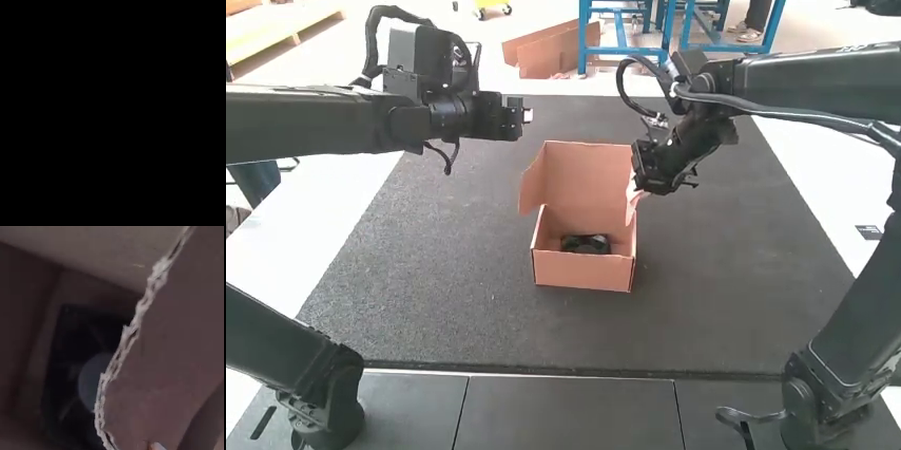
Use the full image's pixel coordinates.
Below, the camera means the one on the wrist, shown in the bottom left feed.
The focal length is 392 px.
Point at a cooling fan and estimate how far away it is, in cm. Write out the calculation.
Pixel: (78, 385)
Endpoints: (71, 449), (92, 308)
Size in the image = √((92 − 71)² + (449 − 308)²) = 143 px
True size ≈ 9.7 cm
Distance from the camera = focal length × true size ÷ size in the image = 392 × 9.7 ÷ 143 = 26.6 cm
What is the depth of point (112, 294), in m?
0.268
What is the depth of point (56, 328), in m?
0.252
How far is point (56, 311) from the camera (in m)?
0.283
